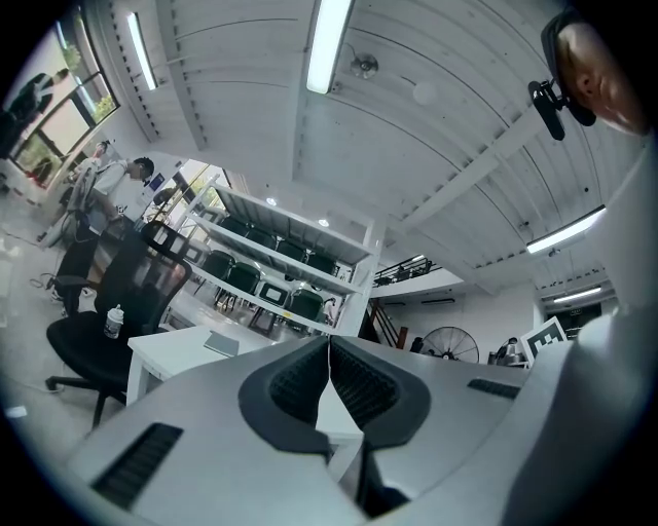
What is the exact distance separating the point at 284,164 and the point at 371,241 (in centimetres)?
189.0

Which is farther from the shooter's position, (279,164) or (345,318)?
(279,164)

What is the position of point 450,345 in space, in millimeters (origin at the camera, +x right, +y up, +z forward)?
(1694, -1218, 1726)

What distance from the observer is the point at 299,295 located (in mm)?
1472

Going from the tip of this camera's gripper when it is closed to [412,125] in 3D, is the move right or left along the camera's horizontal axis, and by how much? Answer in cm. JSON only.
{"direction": "right", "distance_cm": 85.4}

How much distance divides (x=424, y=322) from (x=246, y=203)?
639.0cm

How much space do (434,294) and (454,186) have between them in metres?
4.638

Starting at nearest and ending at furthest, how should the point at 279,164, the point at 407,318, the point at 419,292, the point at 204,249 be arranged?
1. the point at 204,249
2. the point at 279,164
3. the point at 419,292
4. the point at 407,318

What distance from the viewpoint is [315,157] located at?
2057 millimetres

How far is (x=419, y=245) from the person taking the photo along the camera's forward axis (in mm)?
2693

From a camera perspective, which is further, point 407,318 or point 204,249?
point 407,318

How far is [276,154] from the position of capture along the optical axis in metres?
2.103

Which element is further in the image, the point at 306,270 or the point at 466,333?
the point at 466,333

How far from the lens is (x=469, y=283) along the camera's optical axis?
3.119m

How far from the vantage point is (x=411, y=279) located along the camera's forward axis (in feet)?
17.395

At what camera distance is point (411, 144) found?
4.670 feet

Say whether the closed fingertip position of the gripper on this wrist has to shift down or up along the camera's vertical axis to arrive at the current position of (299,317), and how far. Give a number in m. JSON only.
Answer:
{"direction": "down", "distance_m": 0.439}

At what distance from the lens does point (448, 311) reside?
14.433 feet

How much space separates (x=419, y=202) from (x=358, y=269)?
4.635 ft

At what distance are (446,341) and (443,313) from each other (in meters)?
3.615

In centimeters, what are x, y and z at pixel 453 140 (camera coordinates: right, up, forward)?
(131.4, 129.8, 115.5)

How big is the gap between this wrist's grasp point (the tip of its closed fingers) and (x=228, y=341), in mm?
888

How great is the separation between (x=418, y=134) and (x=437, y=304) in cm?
556.5

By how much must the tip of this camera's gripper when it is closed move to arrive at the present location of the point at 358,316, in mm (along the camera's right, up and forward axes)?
(319, -645, 1725)

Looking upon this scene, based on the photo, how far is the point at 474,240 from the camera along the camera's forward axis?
2.252 m

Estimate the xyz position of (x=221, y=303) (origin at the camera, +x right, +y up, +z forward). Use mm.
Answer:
(-3397, -1336, 4122)

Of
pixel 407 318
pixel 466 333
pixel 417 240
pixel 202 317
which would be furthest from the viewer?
pixel 407 318
